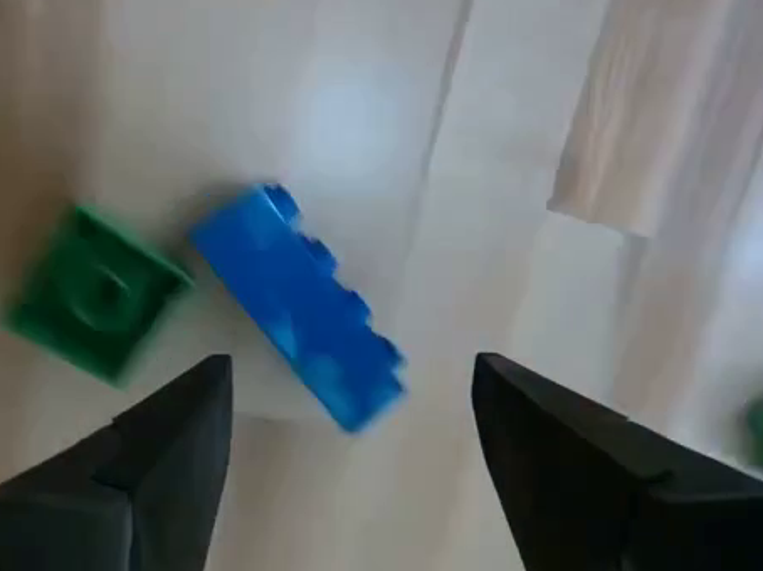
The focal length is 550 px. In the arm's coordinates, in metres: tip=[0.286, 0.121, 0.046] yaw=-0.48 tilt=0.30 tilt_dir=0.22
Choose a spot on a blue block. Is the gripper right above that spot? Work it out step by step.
Blue block: at (299, 336)
Going straight down, the gripper lands at: (324, 349)
Offset right in the picture: about -0.006 m
Offset up in the picture: about 0.003 m
Picture right, in the arm's axes = (cos(yaw), sin(yaw)) = (cos(-0.48), sin(-0.48)) = (0.887, -0.462)
Picture up, in the arm's axes = (-sin(yaw), cos(yaw)) = (0.462, 0.887)
Move = offset right * picture right + offset up * picture up = -0.006 * (0.887, -0.462) + 0.003 * (0.462, 0.887) = (-0.004, 0.005) m
New position = tip + move = (0.286, 0.121) + (-0.004, 0.005) = (0.282, 0.126) m
Distance to move = sqrt((-0.004)^2 + 0.005^2) = 0.006 m
Lined up (within 0.02 m)? 0.006 < 0.02, so yes
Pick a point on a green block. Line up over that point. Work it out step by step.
Green block: at (98, 296)
Going straight down, the gripper lands at: (324, 349)
Offset right in the picture: about -0.051 m
Offset up in the picture: about 0.014 m
Picture right, in the arm's axes = (cos(yaw), sin(yaw)) = (cos(-0.48), sin(-0.48)) = (0.887, -0.462)
Picture up, in the arm's axes = (-sin(yaw), cos(yaw)) = (0.462, 0.887)
Move = offset right * picture right + offset up * picture up = -0.051 * (0.887, -0.462) + 0.014 * (0.462, 0.887) = (-0.039, 0.036) m
New position = tip + move = (0.286, 0.121) + (-0.039, 0.036) = (0.247, 0.157) m
Distance to move = sqrt((-0.039)^2 + 0.036^2) = 0.053 m
Lined up already (within 0.02 m)? 0.053 >= 0.02, so no
